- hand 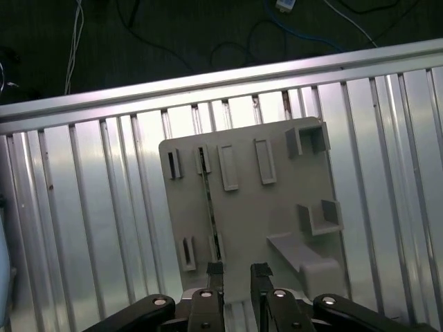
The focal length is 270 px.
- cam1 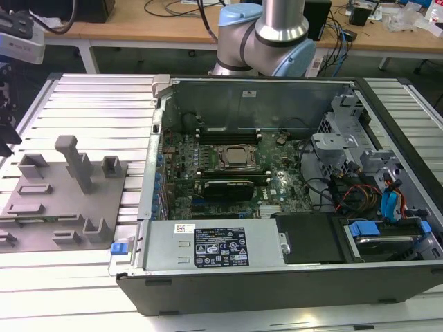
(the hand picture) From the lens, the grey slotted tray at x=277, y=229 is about 34.6 cm away.
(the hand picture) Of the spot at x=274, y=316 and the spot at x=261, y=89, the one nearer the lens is the spot at x=274, y=316.
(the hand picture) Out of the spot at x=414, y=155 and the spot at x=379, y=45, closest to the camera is the spot at x=414, y=155.
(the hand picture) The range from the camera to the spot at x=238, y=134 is 34.6 cm.
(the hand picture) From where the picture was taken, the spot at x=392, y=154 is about 35.9 cm away.
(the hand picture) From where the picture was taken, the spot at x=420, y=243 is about 35.9 cm away.
